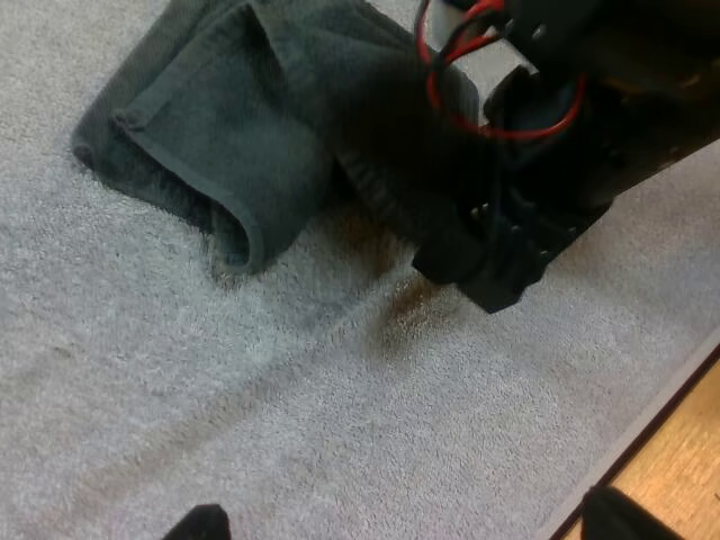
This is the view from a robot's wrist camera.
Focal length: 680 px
Range to the folded towel @ (x=226, y=135)? [metres] No need to be exact.
0.33
camera-to-point (x=680, y=491) minus camera-to-point (x=330, y=469)? [metres] No need to be exact.
0.05
I want to know how far point (x=637, y=151) is from the camera. [metres] No need to be exact.
0.22
What's the depth to point (x=295, y=336)? [metres] No need to be exact.
0.33
what depth is point (x=343, y=451) at
[metres] No need to be exact.
0.32
Compute the depth of point (x=224, y=82) in camera coordinates. [metres] No need to be exact.
0.34
What depth does the camera see point (x=684, y=457) at? [metres] No need to be exact.
0.37
